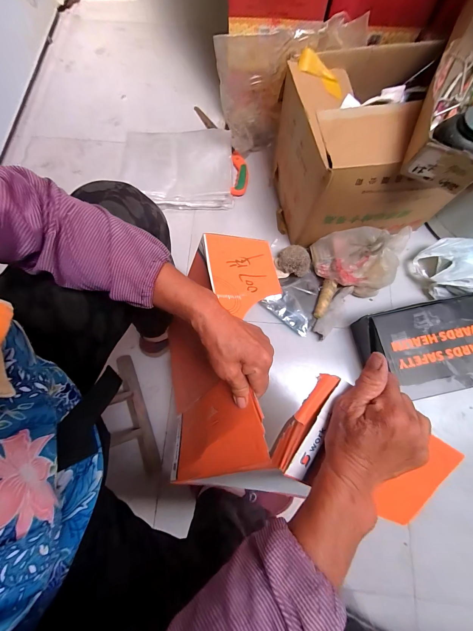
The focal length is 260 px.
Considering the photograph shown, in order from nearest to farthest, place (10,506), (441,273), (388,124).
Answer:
(10,506) → (388,124) → (441,273)

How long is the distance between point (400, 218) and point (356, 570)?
2.817 ft

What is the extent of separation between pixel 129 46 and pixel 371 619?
183.5 centimetres

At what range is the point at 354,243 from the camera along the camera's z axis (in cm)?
68.8

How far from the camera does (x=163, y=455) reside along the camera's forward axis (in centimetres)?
64.3

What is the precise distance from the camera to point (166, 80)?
0.989m

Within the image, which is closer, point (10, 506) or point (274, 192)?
point (10, 506)

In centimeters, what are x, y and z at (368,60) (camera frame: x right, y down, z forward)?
(31.3, -60.5, 62.3)

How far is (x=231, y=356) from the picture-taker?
27.3cm

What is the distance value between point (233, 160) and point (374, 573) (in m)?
1.171

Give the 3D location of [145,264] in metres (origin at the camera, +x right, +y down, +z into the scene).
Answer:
(-0.091, -0.051, 0.263)

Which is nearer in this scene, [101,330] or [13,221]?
[13,221]

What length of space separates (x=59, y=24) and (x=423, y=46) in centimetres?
133.3

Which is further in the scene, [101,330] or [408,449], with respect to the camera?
[101,330]

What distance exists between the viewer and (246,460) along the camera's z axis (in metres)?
0.313

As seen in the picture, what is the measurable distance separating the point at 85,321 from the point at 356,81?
2.740 ft

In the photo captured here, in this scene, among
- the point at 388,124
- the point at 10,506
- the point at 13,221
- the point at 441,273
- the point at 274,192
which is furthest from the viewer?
the point at 274,192

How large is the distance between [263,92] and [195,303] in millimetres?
726

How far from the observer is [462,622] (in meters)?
0.548

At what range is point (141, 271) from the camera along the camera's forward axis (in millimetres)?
261

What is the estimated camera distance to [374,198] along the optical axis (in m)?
0.589

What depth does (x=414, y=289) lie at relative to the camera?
2.516ft

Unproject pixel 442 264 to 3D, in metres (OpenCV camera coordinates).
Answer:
(0.607, -0.150, 0.772)
